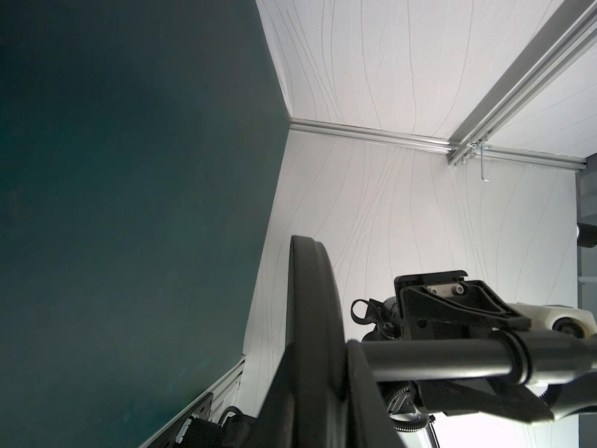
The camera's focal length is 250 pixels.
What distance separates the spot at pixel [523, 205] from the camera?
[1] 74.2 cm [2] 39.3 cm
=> [1]
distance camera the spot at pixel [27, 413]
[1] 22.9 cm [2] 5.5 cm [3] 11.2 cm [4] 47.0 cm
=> [1]
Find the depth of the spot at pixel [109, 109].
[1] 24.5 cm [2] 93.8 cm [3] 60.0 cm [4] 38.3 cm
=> [1]
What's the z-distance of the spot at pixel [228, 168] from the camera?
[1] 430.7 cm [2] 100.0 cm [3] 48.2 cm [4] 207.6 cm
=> [3]
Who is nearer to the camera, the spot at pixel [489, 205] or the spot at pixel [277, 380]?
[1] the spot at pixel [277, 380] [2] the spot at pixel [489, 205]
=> [1]
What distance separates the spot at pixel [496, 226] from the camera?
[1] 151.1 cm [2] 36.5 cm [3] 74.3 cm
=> [3]
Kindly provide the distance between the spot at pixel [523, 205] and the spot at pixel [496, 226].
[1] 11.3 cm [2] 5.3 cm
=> [1]
